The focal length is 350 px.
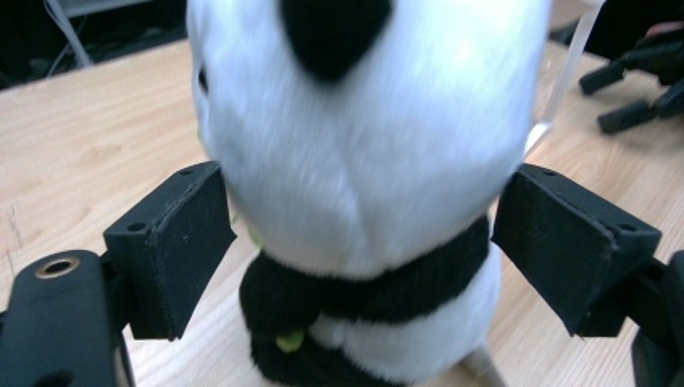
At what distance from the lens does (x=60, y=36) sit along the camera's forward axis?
158.1 cm

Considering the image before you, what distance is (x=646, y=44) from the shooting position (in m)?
0.36

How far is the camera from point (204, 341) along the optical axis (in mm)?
203

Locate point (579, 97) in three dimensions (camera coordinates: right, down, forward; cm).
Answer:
(27.4, -10.9, 39.6)

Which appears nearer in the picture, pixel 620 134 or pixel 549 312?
pixel 549 312

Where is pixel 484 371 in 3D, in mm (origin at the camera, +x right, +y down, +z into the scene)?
(79, 98, 189)

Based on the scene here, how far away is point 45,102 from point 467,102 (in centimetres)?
46.0

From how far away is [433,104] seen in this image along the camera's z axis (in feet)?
0.23

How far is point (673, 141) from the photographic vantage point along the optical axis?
341 millimetres

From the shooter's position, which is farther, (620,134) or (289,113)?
(620,134)

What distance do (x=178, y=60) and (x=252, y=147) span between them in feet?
1.43

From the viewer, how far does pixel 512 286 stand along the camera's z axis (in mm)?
226

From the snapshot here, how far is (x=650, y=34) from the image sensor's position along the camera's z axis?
366 mm

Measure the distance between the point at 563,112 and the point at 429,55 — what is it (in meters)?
0.38

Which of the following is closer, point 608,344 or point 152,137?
point 608,344

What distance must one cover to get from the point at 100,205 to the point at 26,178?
0.269ft

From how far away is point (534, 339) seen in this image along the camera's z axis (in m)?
0.20

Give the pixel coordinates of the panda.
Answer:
(363,162)
